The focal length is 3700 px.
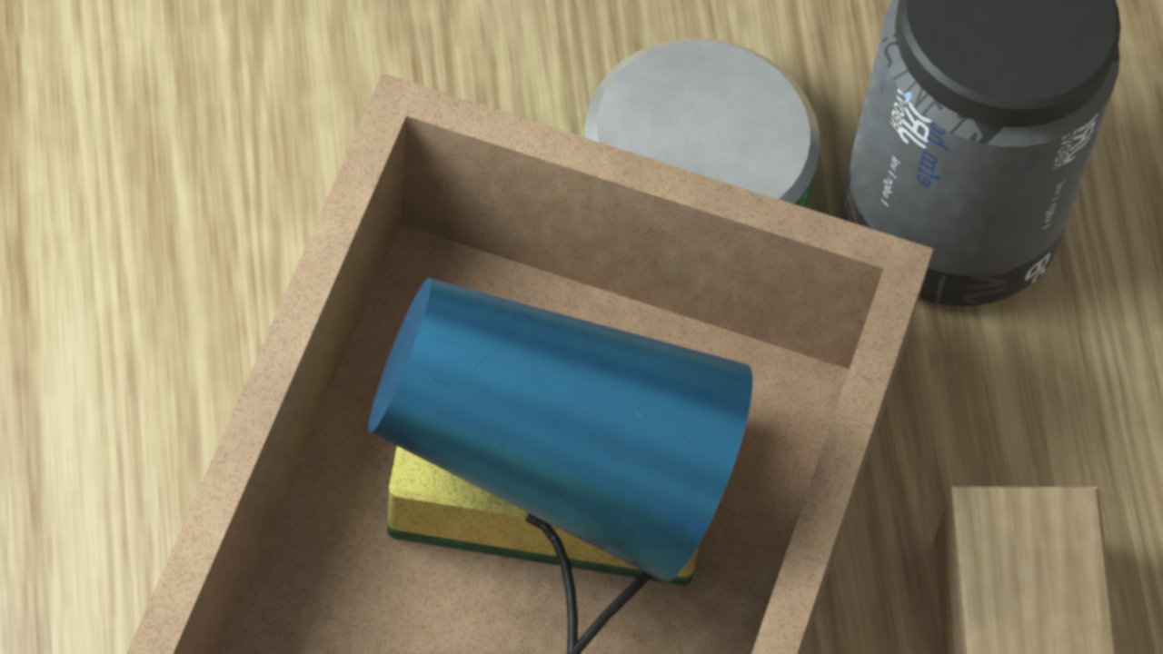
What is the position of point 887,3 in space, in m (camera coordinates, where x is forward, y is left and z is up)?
(1.406, -0.116, 0.123)

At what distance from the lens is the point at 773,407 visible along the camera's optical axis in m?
1.312

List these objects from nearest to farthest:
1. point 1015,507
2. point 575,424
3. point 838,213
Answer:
1. point 575,424
2. point 1015,507
3. point 838,213

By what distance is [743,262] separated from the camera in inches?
50.57

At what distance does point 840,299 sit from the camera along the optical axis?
4.213ft

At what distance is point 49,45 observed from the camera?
53.96 inches

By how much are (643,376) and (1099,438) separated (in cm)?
21.4

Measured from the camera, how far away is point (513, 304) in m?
1.194

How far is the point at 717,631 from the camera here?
49.86 inches

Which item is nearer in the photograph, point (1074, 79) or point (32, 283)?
point (1074, 79)

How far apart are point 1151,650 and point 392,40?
36.1 centimetres

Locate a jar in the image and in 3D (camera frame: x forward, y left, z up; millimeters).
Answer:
[981, 134], at (1241, -134, 64)

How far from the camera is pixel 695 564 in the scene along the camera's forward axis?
4.195 feet

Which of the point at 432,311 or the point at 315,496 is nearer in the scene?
the point at 432,311

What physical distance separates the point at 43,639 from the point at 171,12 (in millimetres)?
260

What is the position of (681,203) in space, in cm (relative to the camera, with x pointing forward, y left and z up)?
(126.6, -3.4, 4.2)

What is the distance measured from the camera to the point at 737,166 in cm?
132.3

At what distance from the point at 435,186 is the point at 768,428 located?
0.145 m
